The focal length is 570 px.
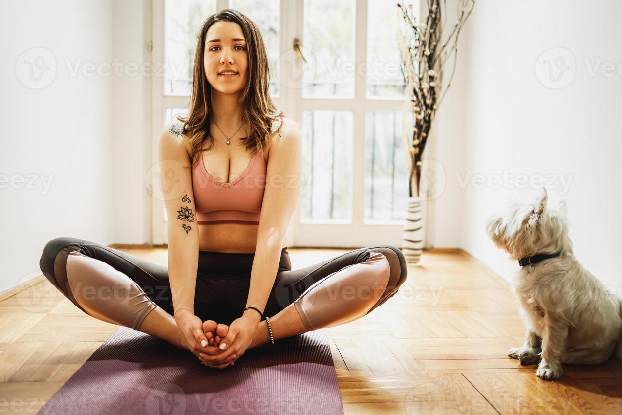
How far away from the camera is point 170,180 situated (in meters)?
1.77

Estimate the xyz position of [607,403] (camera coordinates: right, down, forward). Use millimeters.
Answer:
(770, 509, 1461)

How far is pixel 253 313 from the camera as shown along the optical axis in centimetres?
160

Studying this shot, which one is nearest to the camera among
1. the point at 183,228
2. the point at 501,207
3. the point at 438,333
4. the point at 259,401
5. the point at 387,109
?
the point at 259,401

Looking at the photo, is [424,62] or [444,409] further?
[424,62]

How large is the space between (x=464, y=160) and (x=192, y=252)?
247cm

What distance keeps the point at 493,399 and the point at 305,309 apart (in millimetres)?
572

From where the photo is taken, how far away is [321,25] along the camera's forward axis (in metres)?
3.73

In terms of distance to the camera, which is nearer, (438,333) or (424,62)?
(438,333)

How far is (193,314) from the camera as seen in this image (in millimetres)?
1602

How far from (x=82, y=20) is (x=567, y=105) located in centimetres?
255

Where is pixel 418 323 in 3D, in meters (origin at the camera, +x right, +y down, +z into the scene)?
(0.42, 0.45, 2.20)

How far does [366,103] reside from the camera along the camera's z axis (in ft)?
12.3

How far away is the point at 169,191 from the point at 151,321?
0.39 meters

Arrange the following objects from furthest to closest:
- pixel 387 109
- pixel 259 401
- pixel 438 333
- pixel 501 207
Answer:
pixel 387 109, pixel 501 207, pixel 438 333, pixel 259 401

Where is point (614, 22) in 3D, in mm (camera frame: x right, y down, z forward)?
(989, -604, 1808)

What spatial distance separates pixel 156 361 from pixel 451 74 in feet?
9.11

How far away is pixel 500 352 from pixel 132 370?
3.78 feet

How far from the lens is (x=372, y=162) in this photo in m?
3.86

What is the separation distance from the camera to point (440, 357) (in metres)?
1.82

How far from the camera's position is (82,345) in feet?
6.16

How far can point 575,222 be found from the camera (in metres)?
2.11

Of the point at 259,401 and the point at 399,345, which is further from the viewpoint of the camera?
the point at 399,345
